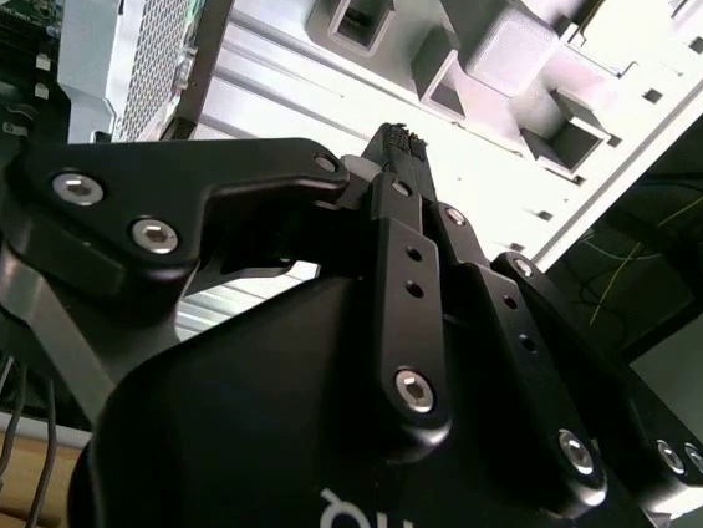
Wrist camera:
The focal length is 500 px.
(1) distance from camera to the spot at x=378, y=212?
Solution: 11.2 cm
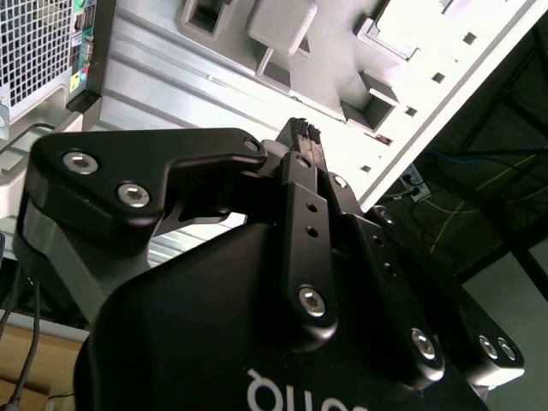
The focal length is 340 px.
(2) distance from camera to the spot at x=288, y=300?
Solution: 6.8 cm
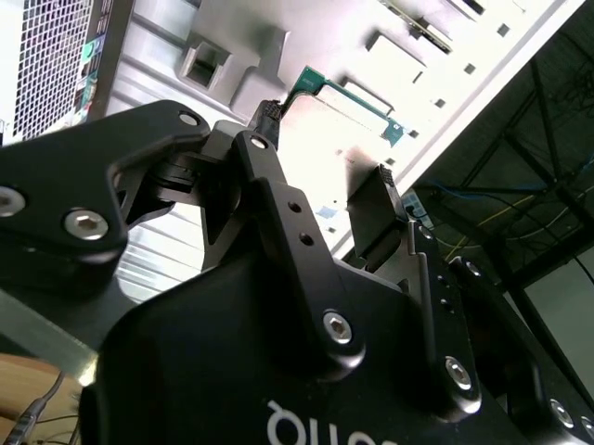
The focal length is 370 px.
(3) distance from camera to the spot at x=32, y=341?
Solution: 6.1 cm
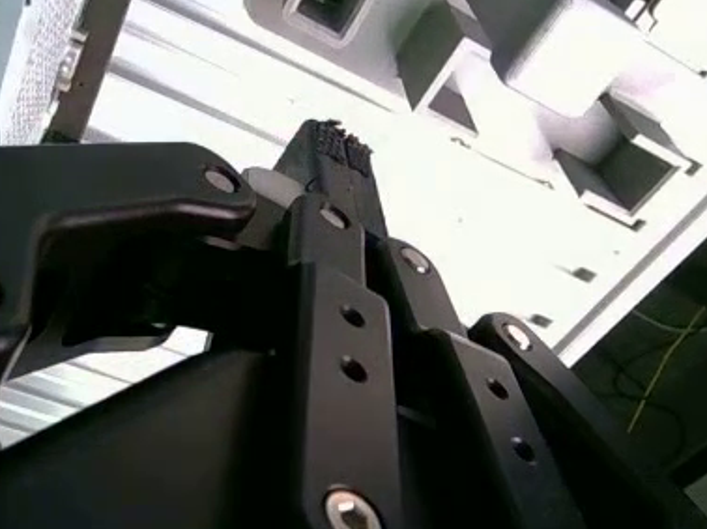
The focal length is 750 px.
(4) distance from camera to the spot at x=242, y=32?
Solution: 34.0 cm
